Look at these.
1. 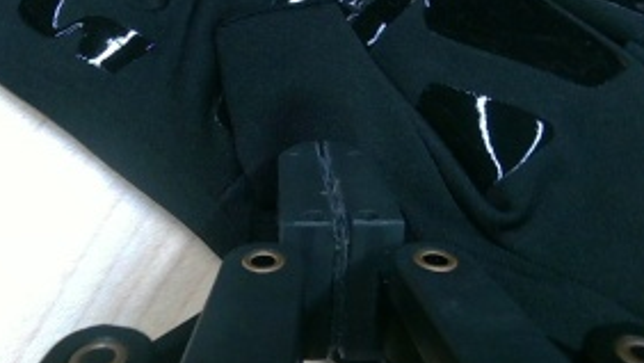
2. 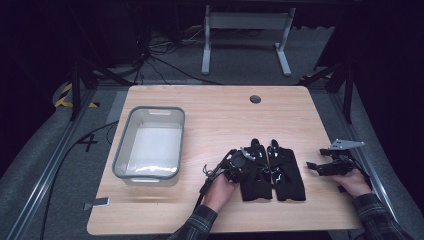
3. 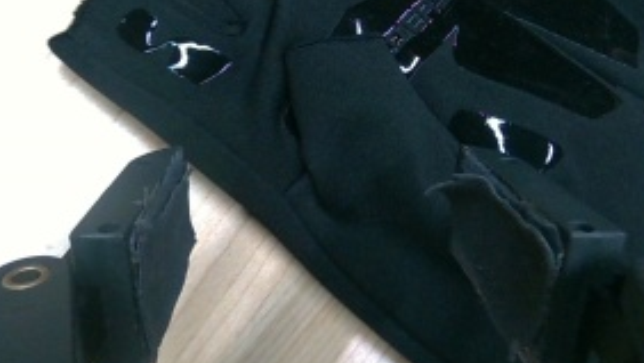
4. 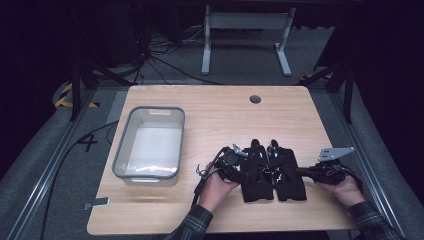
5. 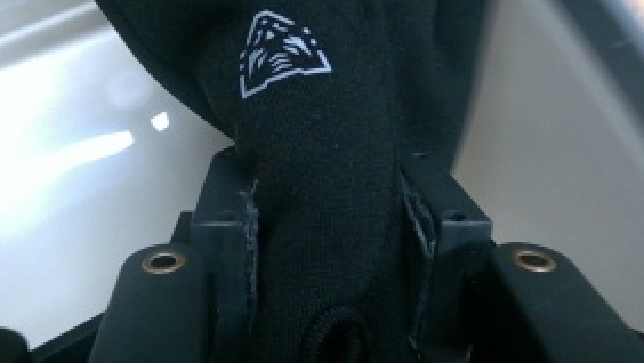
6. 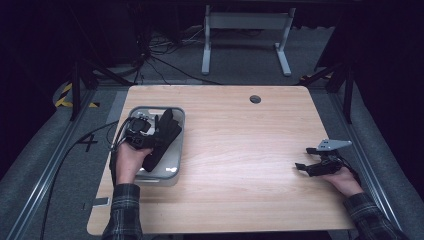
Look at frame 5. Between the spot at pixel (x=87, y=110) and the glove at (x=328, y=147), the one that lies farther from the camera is the spot at pixel (x=87, y=110).
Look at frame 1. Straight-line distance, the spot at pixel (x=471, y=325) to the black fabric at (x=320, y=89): 7.4 cm.
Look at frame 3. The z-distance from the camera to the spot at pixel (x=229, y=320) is 12.2 cm.
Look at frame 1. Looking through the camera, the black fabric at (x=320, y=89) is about 12.3 cm away.
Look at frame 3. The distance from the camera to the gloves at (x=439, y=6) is 15.3 cm.
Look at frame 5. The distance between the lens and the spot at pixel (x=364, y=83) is 9.4 cm.
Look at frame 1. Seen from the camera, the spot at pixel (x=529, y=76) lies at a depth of 14.3 cm.
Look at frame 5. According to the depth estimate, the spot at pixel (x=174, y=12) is 10.0 cm from the camera.
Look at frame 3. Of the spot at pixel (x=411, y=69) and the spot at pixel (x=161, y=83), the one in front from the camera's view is the spot at pixel (x=161, y=83).
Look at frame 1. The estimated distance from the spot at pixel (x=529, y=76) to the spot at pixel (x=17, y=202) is 13.6 cm.
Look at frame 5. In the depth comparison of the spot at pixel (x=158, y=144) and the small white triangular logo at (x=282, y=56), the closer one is the small white triangular logo at (x=282, y=56).
